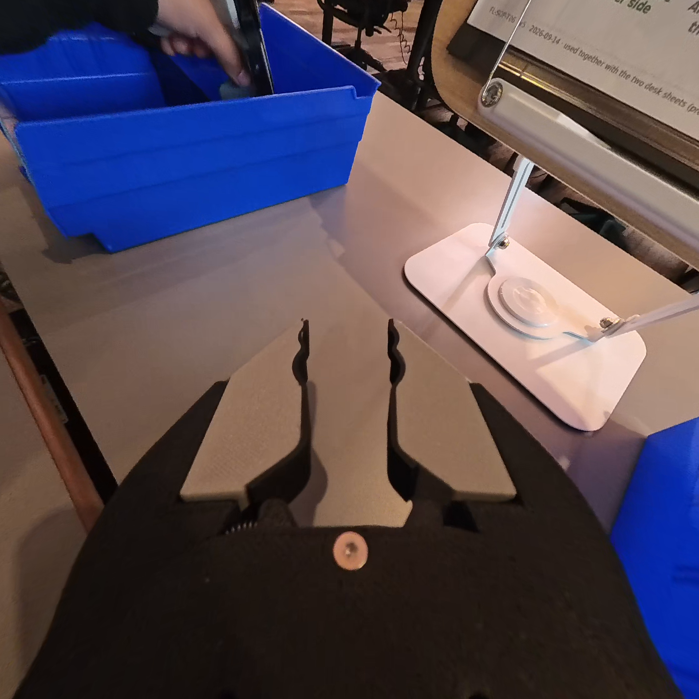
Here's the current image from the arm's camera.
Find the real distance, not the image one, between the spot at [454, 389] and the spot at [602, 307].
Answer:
around 34.1 centimetres
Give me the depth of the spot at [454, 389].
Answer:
around 9.1 centimetres
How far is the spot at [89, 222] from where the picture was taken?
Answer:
around 21.9 centimetres
